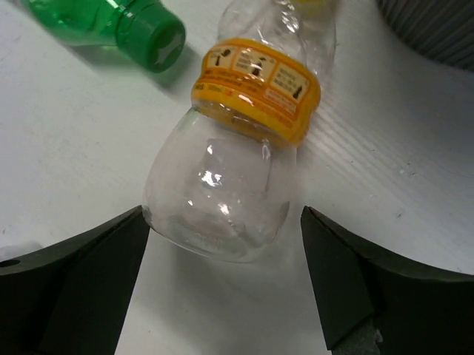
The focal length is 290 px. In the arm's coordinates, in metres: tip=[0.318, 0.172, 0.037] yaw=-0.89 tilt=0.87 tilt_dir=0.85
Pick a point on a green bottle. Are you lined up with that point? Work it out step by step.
Green bottle: at (145, 31)
Going straight down, the gripper lands at: (224, 214)
Gap right in the image ~ -0.035 m
Gap up in the image ~ 0.087 m
Image right, in the arm's axes = (cos(yaw), sin(yaw)) = (cos(-0.89), sin(-0.89)) = (0.629, -0.777)
Image up, in the arm's axes = (-sin(yaw), cos(yaw)) = (0.777, 0.629)
Move = gap right * image right + gap up * image up = -0.035 * (0.629, -0.777) + 0.087 * (0.777, 0.629) = (0.046, 0.082) m
New position = tip + move = (0.318, 0.172) + (0.046, 0.082) = (0.364, 0.254) m
Distance to move = sqrt(0.046**2 + 0.082**2) = 0.094 m
Lined up (within 0.02 m)? 0.094 >= 0.02, so no
